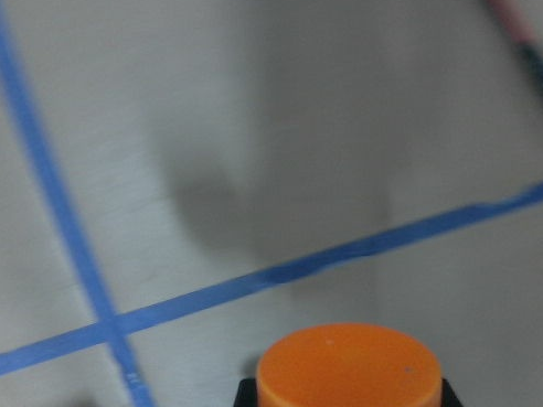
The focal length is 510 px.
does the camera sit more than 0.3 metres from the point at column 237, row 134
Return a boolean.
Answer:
False
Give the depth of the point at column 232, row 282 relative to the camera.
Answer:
22.9 centimetres
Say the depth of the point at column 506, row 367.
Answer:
24.6 centimetres
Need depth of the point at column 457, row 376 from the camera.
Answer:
24.7 centimetres
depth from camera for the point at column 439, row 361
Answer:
24.4 centimetres
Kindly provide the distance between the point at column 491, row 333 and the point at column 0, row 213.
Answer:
22.7 centimetres
